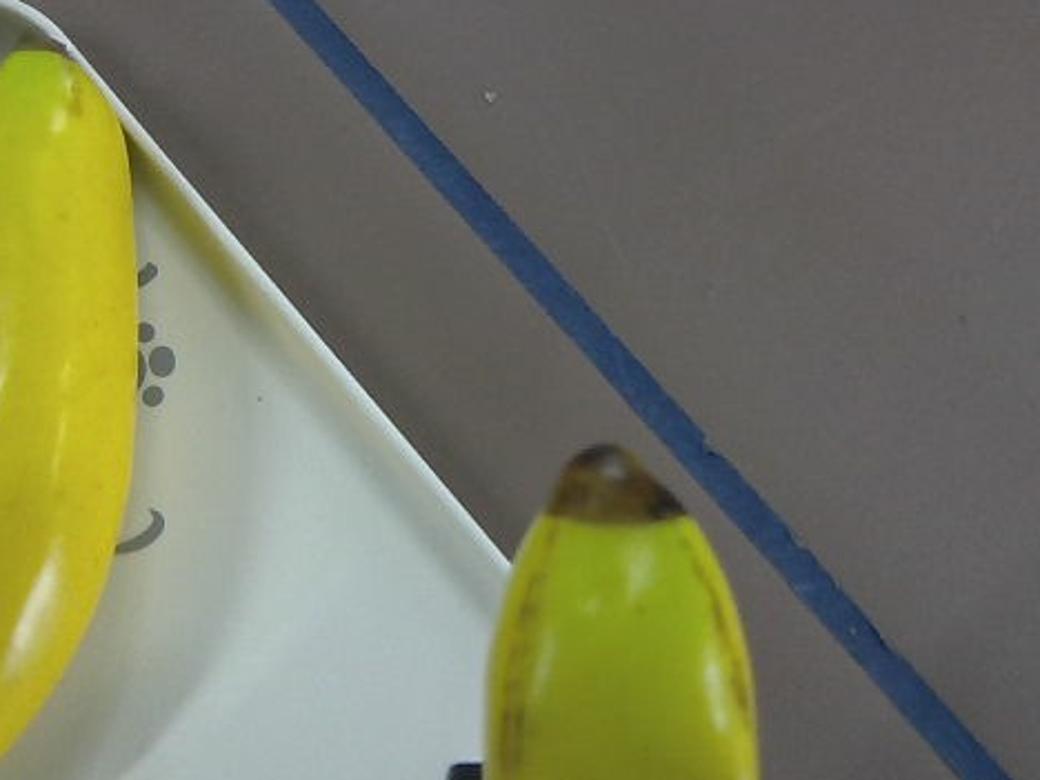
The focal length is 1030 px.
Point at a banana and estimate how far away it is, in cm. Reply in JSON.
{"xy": [621, 694], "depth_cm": 11.9}
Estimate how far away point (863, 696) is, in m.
0.26
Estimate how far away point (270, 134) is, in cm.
27.7
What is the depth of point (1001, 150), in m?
0.30
